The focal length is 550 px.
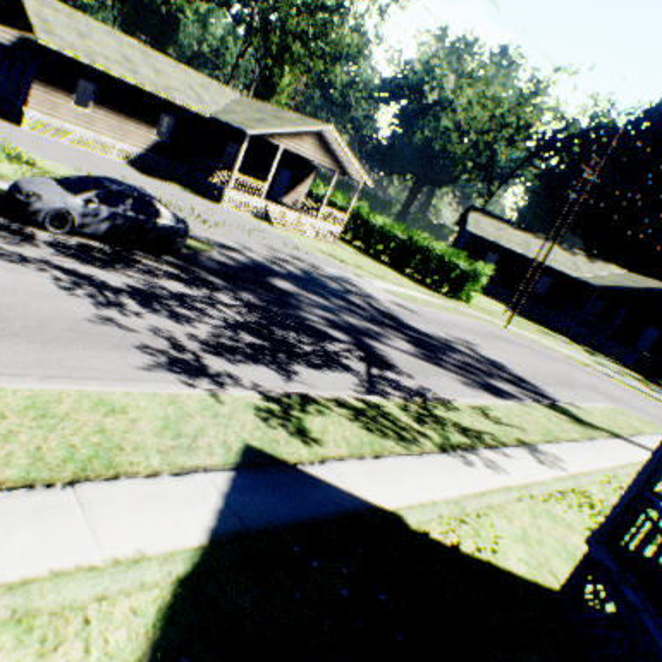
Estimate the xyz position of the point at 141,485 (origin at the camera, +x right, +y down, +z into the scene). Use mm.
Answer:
(-2235, 1824, 6215)

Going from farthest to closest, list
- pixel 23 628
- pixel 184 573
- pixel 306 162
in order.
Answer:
pixel 306 162
pixel 184 573
pixel 23 628

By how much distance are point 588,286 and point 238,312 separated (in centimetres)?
4327

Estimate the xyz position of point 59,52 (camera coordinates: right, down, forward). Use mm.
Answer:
(-14101, -14346, 27741)

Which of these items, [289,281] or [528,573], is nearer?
[528,573]

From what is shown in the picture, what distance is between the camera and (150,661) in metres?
4.38

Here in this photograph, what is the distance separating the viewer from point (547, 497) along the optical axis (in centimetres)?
1174

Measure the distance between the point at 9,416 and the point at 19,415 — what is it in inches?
5.3

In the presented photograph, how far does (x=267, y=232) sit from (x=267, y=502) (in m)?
24.6

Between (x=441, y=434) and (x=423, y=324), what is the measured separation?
1249 cm

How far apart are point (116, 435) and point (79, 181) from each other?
1042 cm

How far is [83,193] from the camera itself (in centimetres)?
1415

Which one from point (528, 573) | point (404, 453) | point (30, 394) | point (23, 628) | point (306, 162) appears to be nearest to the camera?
point (23, 628)

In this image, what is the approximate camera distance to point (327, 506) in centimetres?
758

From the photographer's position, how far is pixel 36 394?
692 cm

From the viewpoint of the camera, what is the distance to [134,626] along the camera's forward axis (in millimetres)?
4608

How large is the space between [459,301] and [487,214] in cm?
1916

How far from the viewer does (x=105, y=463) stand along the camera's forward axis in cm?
628

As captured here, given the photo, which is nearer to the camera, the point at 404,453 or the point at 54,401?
the point at 54,401

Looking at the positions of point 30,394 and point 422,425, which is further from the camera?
point 422,425

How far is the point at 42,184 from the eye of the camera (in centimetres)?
1391

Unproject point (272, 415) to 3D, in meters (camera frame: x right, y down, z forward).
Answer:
(-1.05, 1.48, 9.44)

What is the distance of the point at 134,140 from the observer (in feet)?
106
